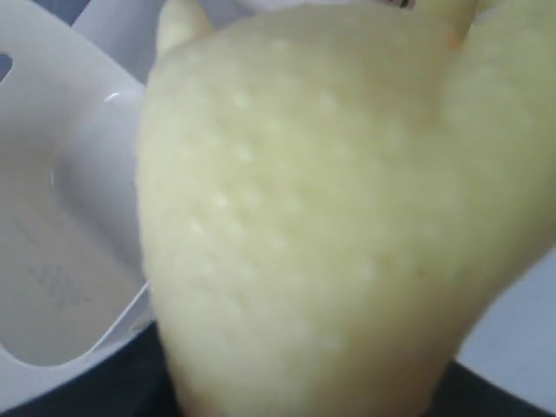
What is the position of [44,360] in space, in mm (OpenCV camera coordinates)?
(-138, 102, 258)

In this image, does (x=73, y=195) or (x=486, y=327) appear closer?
(x=486, y=327)

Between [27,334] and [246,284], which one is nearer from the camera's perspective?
[246,284]

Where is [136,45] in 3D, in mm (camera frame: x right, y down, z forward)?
(-143, -147, 442)

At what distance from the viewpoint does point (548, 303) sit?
30.4cm

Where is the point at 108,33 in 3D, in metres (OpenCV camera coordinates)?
(-0.178, -0.165, 0.456)

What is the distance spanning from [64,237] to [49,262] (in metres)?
0.04

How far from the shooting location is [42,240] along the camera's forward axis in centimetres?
36.1

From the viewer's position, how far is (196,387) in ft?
0.21

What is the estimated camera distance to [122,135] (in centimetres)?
42.9

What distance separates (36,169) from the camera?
1.364 ft

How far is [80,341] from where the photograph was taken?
0.29 m

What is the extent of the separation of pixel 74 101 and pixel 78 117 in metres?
0.02

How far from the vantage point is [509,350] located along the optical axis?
30.6 cm

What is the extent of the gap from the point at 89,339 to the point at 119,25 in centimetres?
31.8

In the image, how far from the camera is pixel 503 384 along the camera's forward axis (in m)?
0.30

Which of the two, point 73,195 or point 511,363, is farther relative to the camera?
point 73,195

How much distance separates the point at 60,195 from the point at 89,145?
0.06 metres

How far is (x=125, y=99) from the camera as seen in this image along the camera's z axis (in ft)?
1.42

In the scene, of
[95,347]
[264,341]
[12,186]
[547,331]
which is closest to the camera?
[264,341]

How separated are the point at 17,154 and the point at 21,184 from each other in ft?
0.09

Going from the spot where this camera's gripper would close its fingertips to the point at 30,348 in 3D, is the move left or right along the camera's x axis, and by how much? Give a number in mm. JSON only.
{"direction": "left", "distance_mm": 150}

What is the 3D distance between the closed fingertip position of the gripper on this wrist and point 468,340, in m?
0.25

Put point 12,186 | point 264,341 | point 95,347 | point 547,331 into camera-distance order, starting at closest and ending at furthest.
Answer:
point 264,341, point 95,347, point 547,331, point 12,186

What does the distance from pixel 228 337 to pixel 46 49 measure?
37.1cm

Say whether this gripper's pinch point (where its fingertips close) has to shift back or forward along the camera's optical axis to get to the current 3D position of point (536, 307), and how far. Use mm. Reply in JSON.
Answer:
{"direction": "forward", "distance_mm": 186}

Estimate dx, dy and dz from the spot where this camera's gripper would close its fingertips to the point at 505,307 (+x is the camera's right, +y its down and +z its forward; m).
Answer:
(0.163, 0.054, 0.191)
